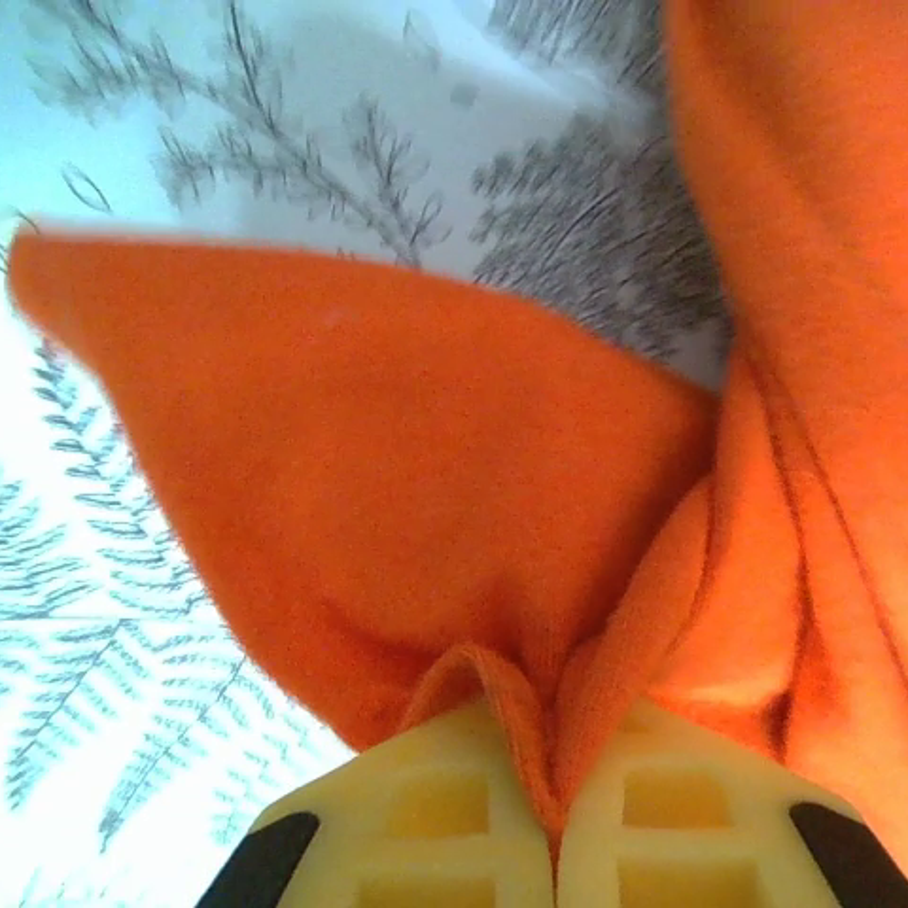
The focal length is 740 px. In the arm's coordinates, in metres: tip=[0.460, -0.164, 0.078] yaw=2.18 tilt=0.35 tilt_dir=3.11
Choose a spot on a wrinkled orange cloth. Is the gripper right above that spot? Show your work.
Wrinkled orange cloth: pixel (859, 562)
Going straight down, the gripper lands at: (527, 664)
Gap right in the picture ~ 0.057 m
Gap up in the picture ~ 0.010 m
Picture right, in the arm's axes = (cos(yaw), sin(yaw)) = (cos(2.18), sin(2.18)) = (-0.572, 0.820)
Picture up, in the arm's axes = (-sin(yaw), cos(yaw)) = (-0.820, -0.572)
Move = gap right * picture right + gap up * picture up = 0.057 * (-0.572, 0.820) + 0.010 * (-0.820, -0.572) = (-0.041, 0.041) m
Target = tip + move = (0.460, -0.164) + (-0.041, 0.041) = (0.419, -0.123) m
Distance to move = sqrt((-0.041)**2 + 0.041**2) = 0.058 m
Lined up (within 0.02 m)? 0.058 >= 0.02, so no
